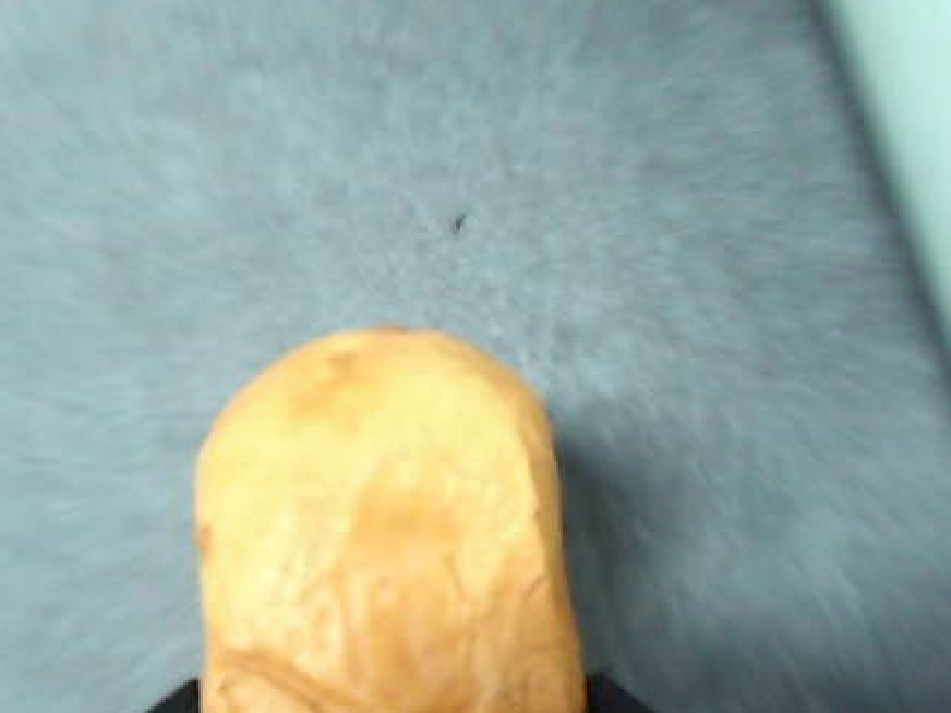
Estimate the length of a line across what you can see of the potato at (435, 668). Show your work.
Actual size ≈ 4.3 cm
Endpoints: (201, 689), (581, 655)
Apparent size = √((581 - 201)² + (689 - 655)²) = 382 px
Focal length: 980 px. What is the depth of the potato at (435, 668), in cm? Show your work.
Distance = focal length · actual size / apparent size = 980 · 4.3 / 382 = 11.0 cm
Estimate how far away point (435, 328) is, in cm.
17.6
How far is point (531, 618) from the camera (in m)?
0.109
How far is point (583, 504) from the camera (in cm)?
17.3
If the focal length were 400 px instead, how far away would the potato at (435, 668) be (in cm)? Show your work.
Distance = focal length · actual size / apparent size = 400 · 4.3 / 382 = 4.5 cm
